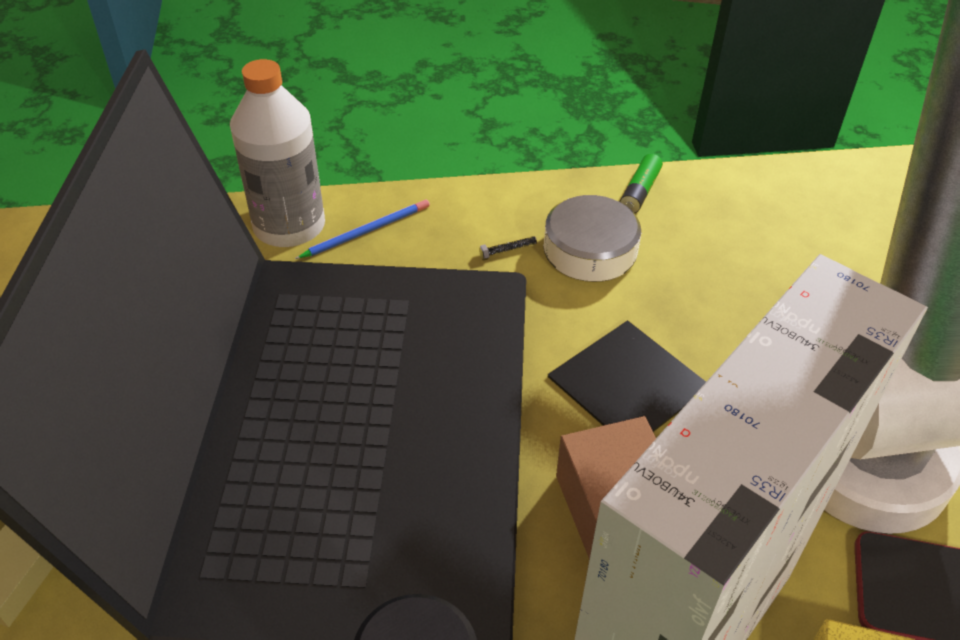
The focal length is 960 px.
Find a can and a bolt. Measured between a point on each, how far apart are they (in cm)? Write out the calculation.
Can: at (592, 238), depth: about 83.6 cm
Bolt: at (505, 247), depth: about 86.6 cm
Gap in the image plane: about 7.5 cm
Depth gap = 86.6 - 83.6 = 3.0 cm
Total distance = sqrt(gap in the image plane^2 + depth gap^2) = sqrt(7.5^2 + 3.0^2) = 8.1 cm
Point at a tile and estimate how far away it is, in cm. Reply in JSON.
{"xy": [627, 379], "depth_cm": 77.0}
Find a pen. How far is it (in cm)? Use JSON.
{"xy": [364, 229], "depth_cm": 88.4}
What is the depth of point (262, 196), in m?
0.83
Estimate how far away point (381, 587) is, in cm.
63.8
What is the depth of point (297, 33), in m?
2.33
